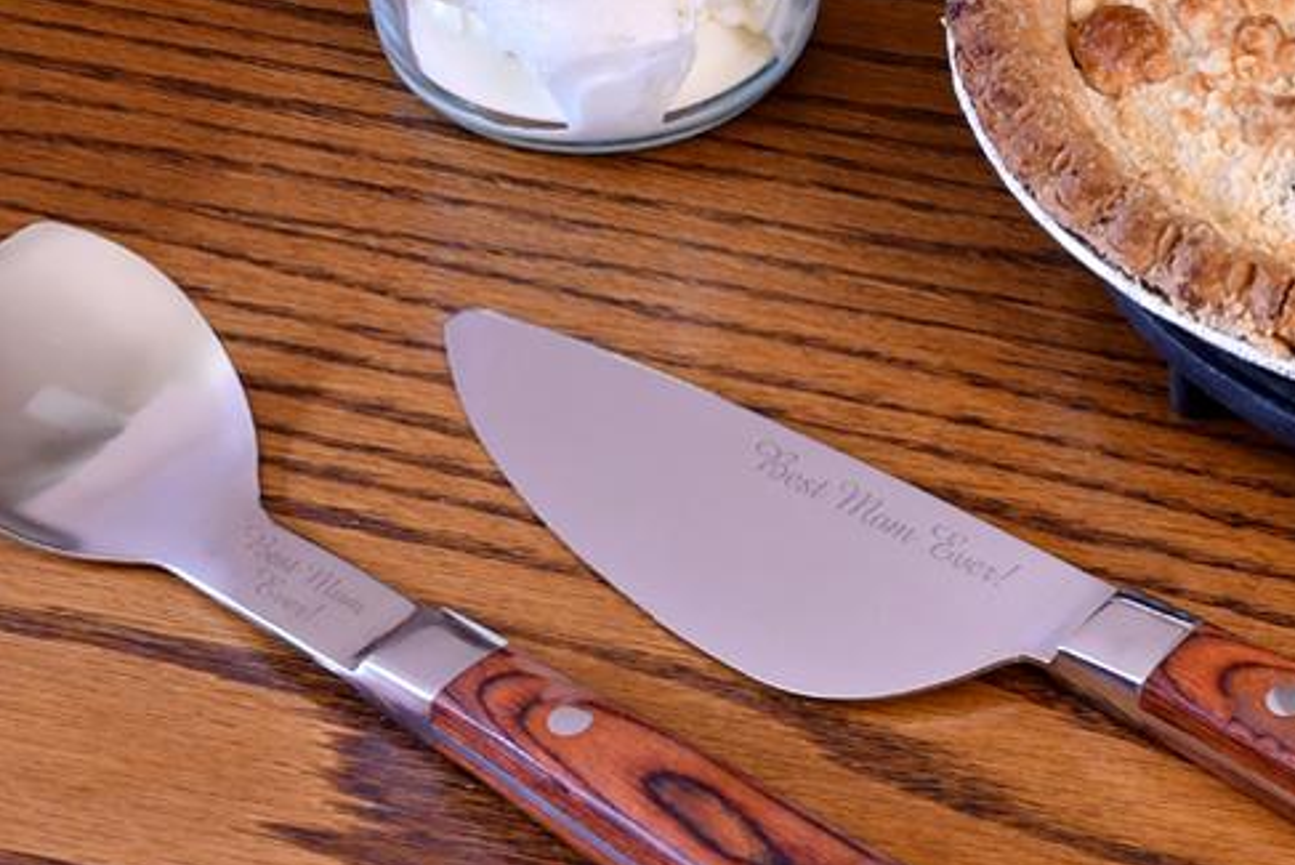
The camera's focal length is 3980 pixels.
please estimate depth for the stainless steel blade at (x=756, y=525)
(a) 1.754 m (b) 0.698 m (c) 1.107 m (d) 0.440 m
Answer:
(b)
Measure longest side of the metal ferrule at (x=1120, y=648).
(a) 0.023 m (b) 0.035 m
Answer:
(a)
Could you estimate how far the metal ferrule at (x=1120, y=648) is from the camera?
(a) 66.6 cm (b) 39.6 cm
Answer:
(a)
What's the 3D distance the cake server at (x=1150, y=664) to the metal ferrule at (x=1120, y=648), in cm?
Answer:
0.7 cm
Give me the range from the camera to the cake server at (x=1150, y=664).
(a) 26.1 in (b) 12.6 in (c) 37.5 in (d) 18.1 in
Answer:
(a)
